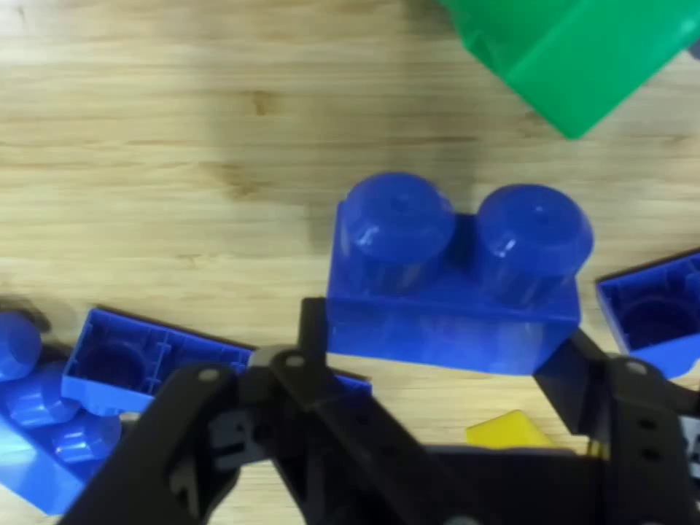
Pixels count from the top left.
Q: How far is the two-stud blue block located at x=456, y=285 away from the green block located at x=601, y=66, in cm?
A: About 6.0cm
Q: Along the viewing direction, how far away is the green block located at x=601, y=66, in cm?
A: About 8.9cm
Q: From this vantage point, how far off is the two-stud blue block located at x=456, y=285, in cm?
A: About 13.3cm
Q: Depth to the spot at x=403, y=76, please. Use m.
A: About 0.156m
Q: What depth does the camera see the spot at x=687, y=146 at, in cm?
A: About 17.3cm
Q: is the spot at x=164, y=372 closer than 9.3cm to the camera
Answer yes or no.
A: No
